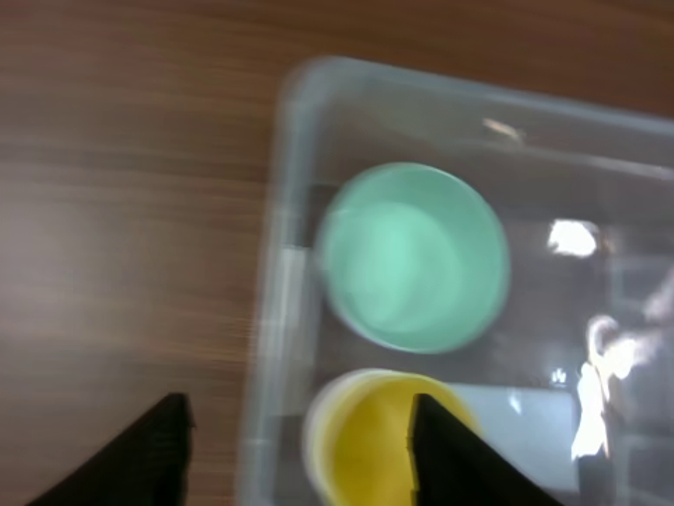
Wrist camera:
Prompt: How far away from the viewer does pixel 164,231 sit in cm?
Response: 32.8 cm

Prompt: How far away from the viewer does pixel 377,72 sit in cm?
Response: 23.5 cm

Prompt: How far away from the viewer does pixel 642,402 sit in cm?
Response: 37.9 cm

Prompt: How far away from the viewer does pixel 378,207 sit in cm?
Response: 33.5 cm

Prompt: How far away from the viewer does pixel 155,378 sit in cm?
Response: 30.7 cm

